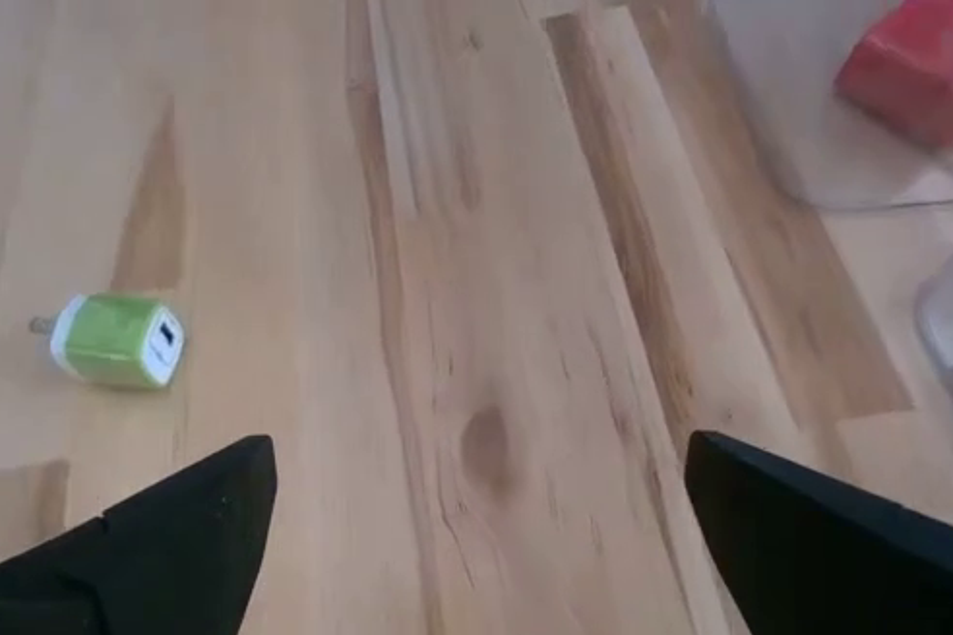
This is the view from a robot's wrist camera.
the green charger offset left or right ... left by 13 cm
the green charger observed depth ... 22 cm
